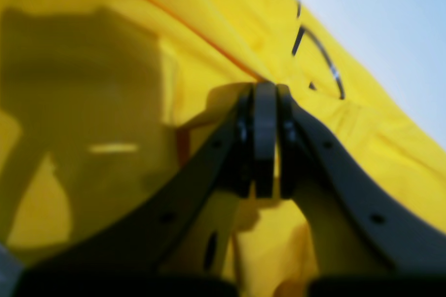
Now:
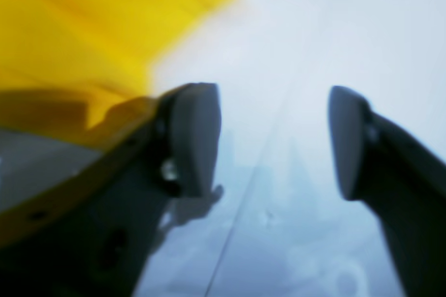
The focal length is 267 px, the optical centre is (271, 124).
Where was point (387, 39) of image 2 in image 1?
out of view
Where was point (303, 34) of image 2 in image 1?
out of view
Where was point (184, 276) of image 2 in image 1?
out of view
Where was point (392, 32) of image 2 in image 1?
out of view
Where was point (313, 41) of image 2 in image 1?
out of view
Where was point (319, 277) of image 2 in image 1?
out of view
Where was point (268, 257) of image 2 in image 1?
out of view
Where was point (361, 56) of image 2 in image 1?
out of view
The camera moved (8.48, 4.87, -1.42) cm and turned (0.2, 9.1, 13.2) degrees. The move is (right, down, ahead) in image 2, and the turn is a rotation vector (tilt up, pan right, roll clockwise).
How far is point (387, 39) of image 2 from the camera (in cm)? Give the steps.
Same point in image 1: out of view, so can't triangulate
Estimated depth ≈ 30.1 cm
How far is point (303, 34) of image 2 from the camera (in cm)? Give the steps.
Same point in image 1: out of view, so can't triangulate
Estimated depth ≈ 25.0 cm
